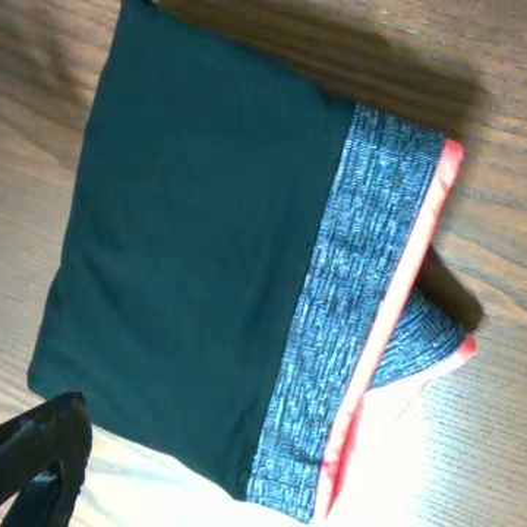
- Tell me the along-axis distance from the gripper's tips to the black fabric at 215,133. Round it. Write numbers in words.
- fourteen centimetres
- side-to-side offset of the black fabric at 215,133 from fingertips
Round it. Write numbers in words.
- left by five centimetres
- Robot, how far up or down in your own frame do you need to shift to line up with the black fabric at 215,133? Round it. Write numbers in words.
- up by four centimetres
